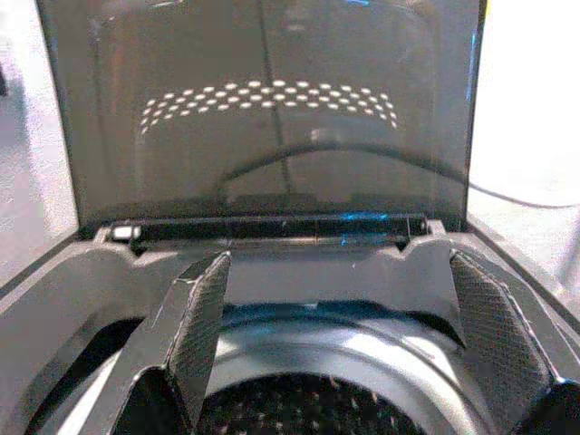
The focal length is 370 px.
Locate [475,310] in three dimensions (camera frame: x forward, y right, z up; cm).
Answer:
(9.1, 4.5, -2.4)

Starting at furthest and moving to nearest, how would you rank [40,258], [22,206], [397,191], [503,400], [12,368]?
[22,206], [397,191], [40,258], [12,368], [503,400]

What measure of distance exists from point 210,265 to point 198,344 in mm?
20

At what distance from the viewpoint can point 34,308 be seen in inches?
11.89

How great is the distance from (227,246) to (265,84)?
0.558 ft

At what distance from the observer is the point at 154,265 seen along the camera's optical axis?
1.251 feet

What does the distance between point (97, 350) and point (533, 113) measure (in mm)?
625

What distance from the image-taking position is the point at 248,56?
358 mm

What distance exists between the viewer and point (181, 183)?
398mm

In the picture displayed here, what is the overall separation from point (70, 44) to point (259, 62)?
0.589ft

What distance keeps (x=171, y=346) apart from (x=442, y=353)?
383 millimetres

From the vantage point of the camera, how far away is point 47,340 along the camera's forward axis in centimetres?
30.8

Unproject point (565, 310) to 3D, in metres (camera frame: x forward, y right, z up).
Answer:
(0.245, 0.183, -0.065)

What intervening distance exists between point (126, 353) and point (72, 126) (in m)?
0.371

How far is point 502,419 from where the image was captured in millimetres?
76

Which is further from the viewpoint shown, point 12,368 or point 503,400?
point 12,368

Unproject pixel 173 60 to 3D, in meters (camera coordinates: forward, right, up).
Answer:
(0.357, -0.117, 0.150)

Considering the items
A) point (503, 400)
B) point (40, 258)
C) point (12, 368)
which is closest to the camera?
point (503, 400)

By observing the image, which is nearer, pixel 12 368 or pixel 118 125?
pixel 12 368

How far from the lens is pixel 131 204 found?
399mm

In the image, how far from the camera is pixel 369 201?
40.4 cm

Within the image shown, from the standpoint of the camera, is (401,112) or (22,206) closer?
(401,112)

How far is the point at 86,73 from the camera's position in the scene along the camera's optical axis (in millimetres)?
354
